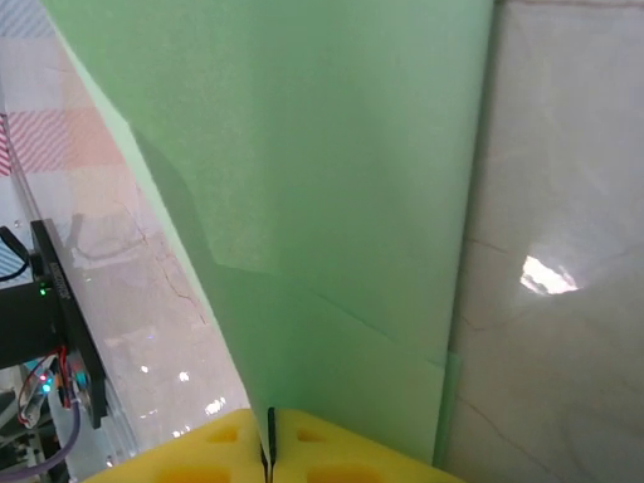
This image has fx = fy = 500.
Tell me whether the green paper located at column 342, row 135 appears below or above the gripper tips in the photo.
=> above
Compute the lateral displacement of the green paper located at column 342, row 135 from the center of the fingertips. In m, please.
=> 0.010 m to the right
